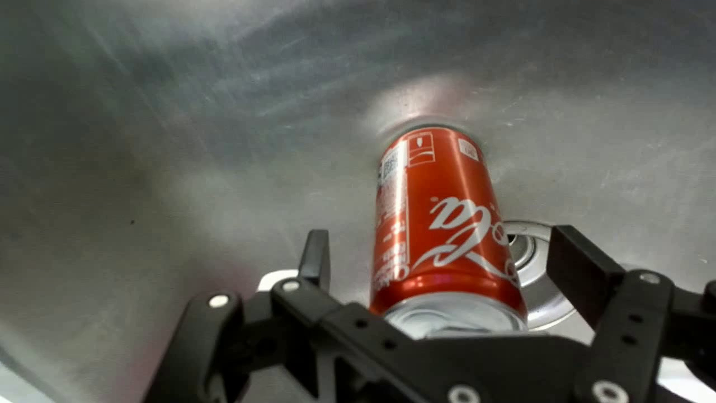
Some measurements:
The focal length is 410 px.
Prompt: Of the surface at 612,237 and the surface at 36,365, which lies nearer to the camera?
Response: The surface at 36,365

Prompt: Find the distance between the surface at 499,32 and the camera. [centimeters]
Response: About 16.7 centimeters

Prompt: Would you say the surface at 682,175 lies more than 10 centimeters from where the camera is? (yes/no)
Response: Yes

